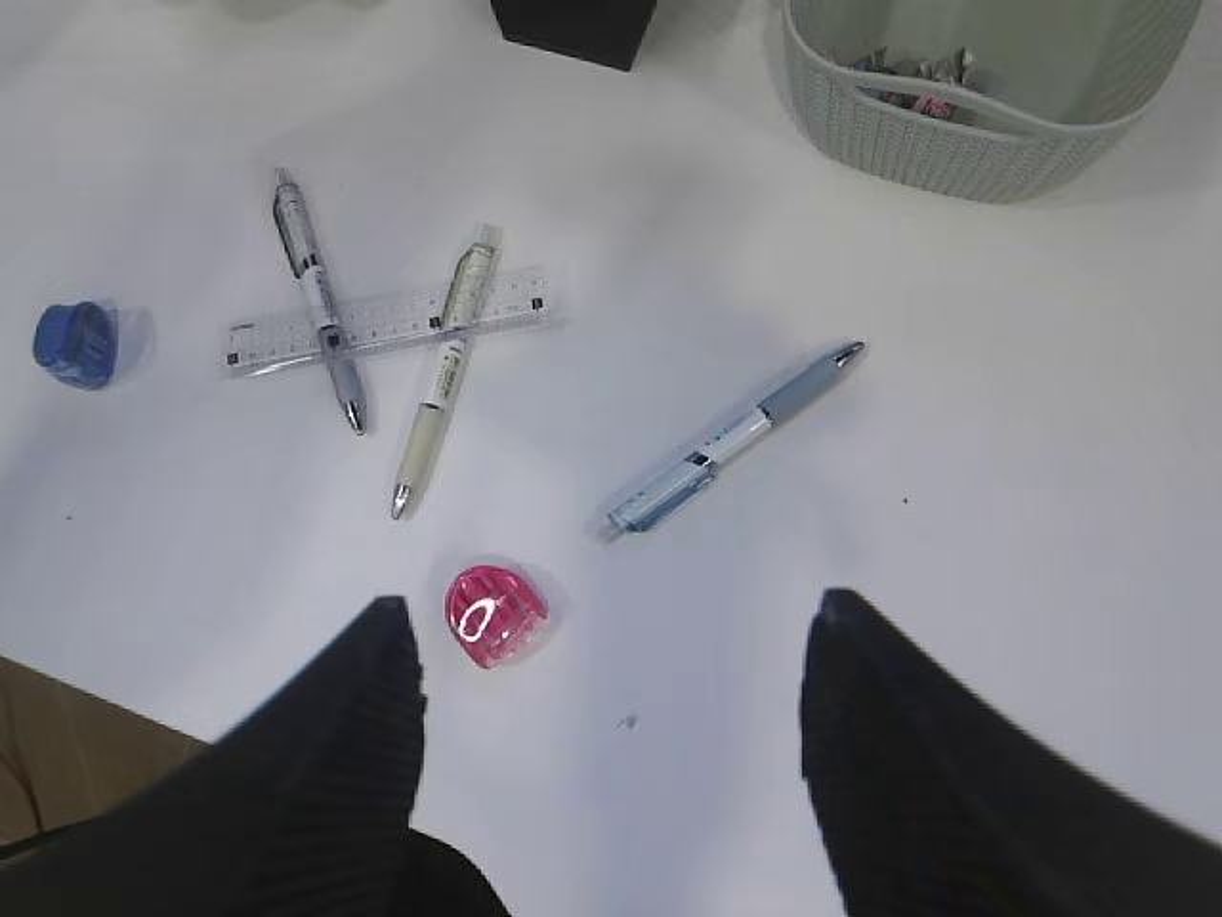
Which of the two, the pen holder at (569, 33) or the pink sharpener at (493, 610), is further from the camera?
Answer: The pen holder.
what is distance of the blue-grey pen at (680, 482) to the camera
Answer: Approximately 41.3 centimetres.
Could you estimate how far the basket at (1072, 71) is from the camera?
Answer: Approximately 44.2 centimetres.
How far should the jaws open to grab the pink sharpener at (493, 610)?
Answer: Approximately 3.8 centimetres.
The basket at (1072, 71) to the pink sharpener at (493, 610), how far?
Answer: Approximately 36.4 centimetres.
